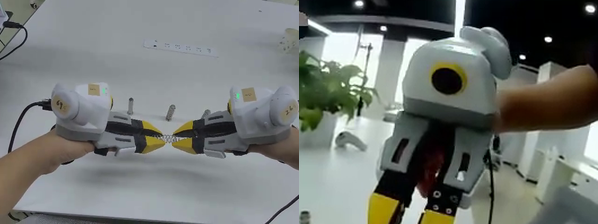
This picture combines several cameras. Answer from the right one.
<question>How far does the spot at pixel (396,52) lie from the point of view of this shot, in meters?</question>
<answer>5.038 m</answer>
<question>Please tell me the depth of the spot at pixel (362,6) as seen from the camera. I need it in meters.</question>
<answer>4.353 m</answer>
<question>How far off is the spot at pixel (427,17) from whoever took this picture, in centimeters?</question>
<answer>469.7 cm</answer>
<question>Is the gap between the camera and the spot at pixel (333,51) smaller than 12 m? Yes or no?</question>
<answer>yes</answer>
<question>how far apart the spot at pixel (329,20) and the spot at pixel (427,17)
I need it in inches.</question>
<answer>84.2 in</answer>
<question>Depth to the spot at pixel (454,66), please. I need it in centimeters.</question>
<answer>16.9 cm</answer>
